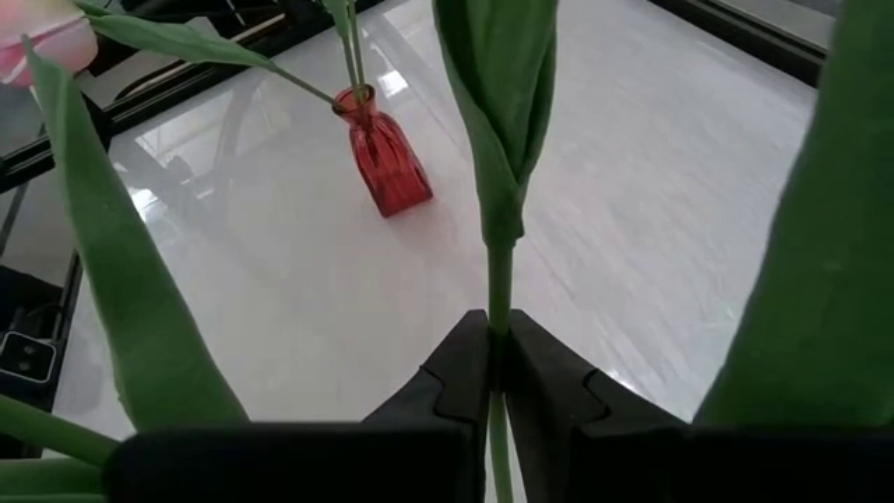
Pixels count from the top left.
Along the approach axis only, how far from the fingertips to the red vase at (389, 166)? That'd be 29.9 centimeters.
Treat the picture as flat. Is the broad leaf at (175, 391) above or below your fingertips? In the picture, the broad leaf at (175, 391) is below the fingertips.
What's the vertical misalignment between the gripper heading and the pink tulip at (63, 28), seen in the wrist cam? Moving 7.9 centimeters up aligns it.
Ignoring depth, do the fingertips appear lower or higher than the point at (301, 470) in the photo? In the photo, the fingertips appear higher than the point at (301, 470).
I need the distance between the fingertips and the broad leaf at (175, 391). Roughly 6.7 centimeters.
